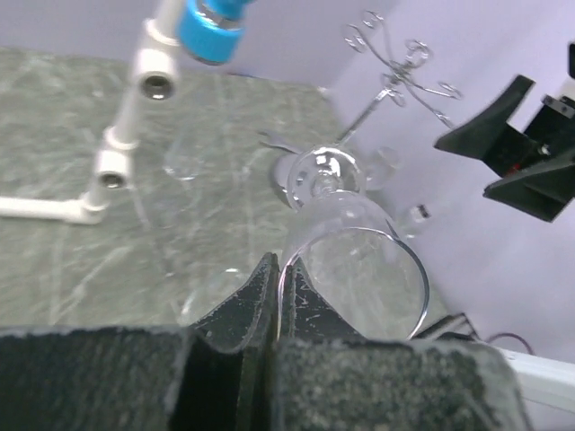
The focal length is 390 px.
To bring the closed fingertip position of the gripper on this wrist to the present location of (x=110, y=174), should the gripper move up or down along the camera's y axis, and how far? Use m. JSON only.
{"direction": "up", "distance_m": 0.064}

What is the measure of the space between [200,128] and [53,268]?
385mm

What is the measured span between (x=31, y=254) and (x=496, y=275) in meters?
0.859

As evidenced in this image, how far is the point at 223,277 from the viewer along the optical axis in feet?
2.072

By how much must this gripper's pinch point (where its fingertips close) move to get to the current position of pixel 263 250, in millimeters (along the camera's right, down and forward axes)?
(-42, 44, 553)

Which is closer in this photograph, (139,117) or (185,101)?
(139,117)

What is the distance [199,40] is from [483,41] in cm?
77.3

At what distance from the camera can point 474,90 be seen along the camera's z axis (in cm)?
82.2

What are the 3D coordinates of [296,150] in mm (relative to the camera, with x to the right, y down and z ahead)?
(23, -150, 896)

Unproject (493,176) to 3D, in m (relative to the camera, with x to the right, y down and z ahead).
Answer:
(0.443, -0.084, 0.813)

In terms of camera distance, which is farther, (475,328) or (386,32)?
(386,32)

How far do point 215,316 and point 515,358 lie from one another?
60.5 centimetres

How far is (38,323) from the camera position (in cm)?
47.0

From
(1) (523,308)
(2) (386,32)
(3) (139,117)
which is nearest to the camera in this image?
(3) (139,117)

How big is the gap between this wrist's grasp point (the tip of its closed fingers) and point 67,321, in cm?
44.9

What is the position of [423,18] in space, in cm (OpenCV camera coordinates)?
(31.8, -45.9, 88.9)

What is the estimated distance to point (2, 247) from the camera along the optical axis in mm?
494

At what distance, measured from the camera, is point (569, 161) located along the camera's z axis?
0.336m

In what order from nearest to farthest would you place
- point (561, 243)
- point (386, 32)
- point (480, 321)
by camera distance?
point (561, 243), point (480, 321), point (386, 32)

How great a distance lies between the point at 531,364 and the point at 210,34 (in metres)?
0.585

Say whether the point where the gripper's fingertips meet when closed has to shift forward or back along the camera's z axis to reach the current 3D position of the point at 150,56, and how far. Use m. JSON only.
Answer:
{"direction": "forward", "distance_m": 0.193}

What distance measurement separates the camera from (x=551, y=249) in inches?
29.34

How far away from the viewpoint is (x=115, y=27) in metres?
0.706

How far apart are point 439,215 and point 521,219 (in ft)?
0.594

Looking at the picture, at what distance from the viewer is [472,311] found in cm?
88.3

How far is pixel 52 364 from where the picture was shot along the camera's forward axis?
0.108ft

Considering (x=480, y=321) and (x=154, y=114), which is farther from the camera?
(x=480, y=321)
